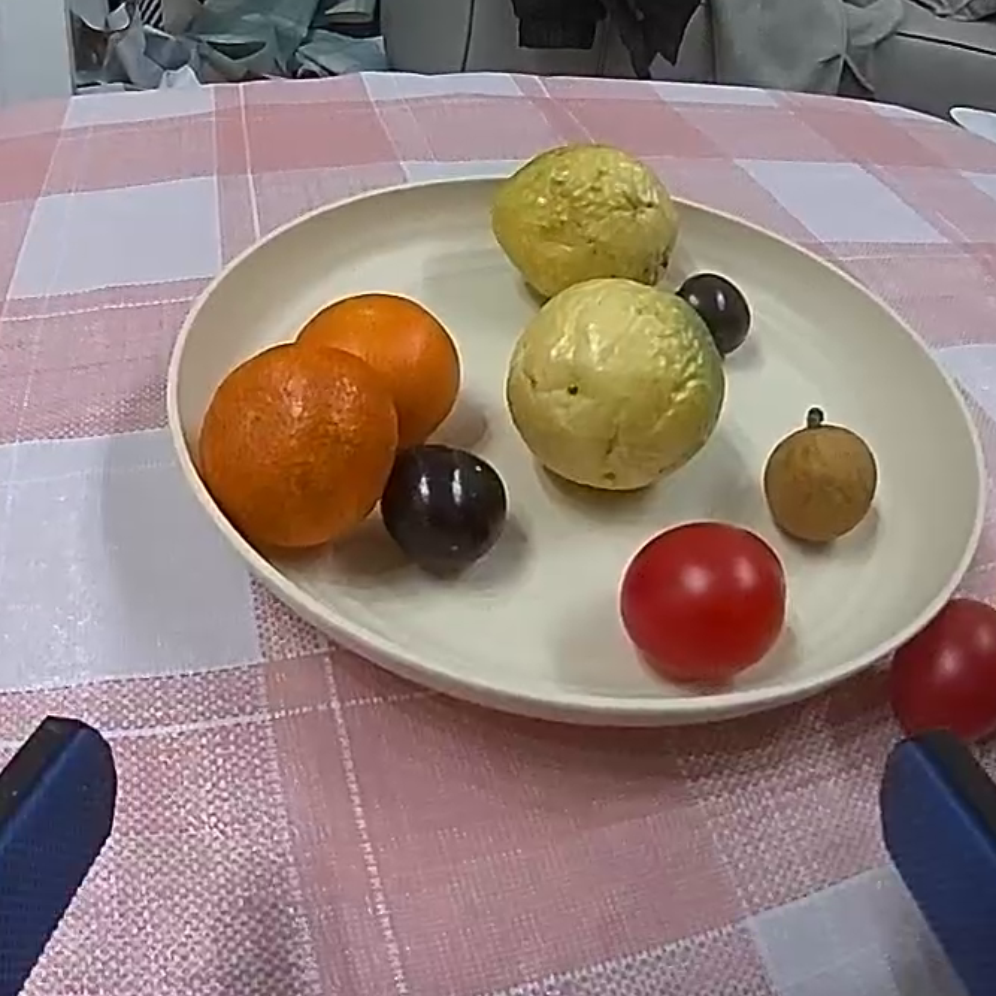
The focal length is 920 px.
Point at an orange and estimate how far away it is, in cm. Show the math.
Position in the image: (299, 424)
Edges: (297, 345), (297, 548)
Size in pixels = 548 - 345 = 203 px
Real size ≈ 5.0 cm
Distance = focal length × real size / size in pixels = 920 × 5.0 / 203 = 22.7 cm
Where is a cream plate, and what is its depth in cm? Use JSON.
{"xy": [515, 633], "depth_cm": 23.3}
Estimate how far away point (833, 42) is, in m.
1.368
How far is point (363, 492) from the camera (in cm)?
22.5
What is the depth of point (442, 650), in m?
0.226
